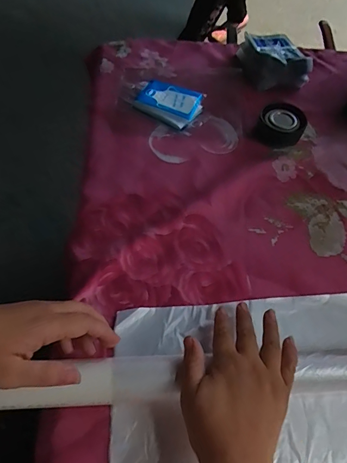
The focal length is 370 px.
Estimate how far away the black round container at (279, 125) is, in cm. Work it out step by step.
Edges: (255, 125), (307, 125)
True span ~ 7.6 cm
Span in the image = 307 - 255 = 52 px
Depth = focal length * true span / span in the image = 370 * 7.6 / 52 = 54.1 cm
